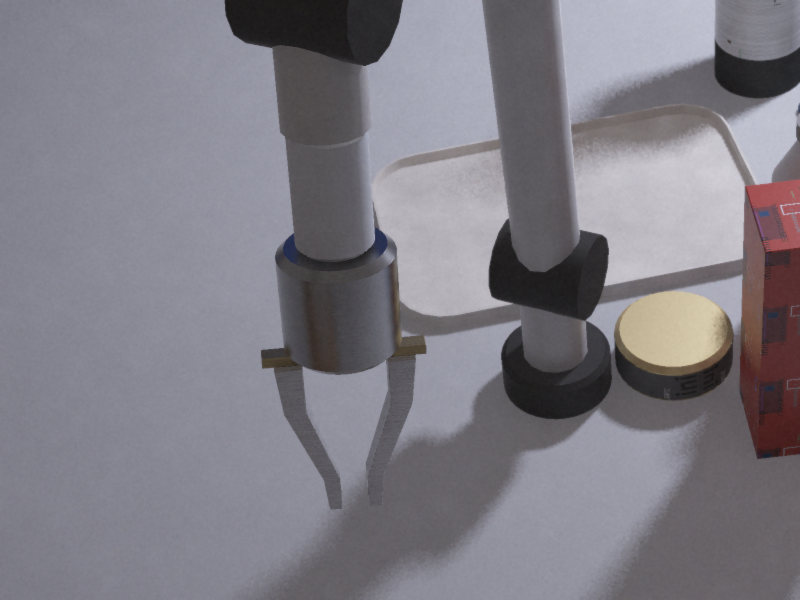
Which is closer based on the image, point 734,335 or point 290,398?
point 290,398

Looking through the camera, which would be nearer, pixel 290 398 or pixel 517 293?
pixel 290 398

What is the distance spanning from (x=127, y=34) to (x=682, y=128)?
54.7 centimetres

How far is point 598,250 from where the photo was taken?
1.20 metres

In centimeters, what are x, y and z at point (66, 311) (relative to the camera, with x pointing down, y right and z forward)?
(0.9, -26.6, 141.3)

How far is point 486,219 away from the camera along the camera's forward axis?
1431mm

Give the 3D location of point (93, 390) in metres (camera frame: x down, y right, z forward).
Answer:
(0.069, -0.233, 1.345)

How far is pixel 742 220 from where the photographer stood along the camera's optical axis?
1395 mm

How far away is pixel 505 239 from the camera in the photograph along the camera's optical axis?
3.941 feet

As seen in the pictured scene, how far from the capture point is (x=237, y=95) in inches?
62.84

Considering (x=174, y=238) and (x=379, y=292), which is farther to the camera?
(x=174, y=238)

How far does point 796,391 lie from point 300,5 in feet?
1.69

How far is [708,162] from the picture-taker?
145.0 cm

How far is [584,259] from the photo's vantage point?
3.868 ft

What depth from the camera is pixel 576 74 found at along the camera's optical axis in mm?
1561

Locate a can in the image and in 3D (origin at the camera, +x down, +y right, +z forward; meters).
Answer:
(673,345), at (0.032, 0.195, 1.262)

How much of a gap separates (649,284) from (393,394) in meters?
0.45

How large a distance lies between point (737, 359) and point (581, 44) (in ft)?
1.36
